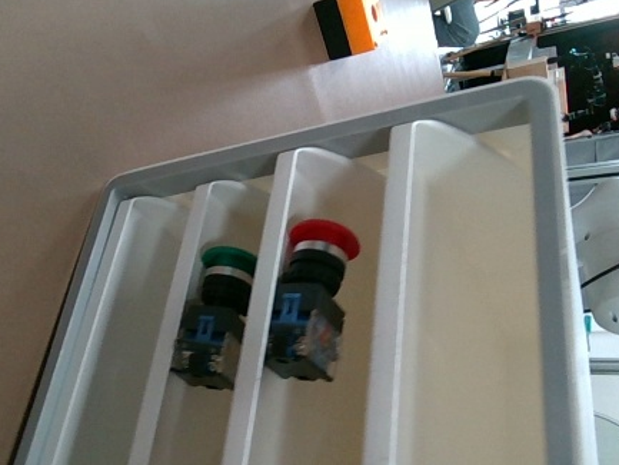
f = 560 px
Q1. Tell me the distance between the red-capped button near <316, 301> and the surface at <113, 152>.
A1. 8.5 inches

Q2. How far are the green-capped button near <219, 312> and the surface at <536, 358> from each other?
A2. 6.4 inches

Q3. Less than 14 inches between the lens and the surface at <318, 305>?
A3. yes

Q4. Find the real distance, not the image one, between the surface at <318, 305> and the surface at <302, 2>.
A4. 21.6 inches

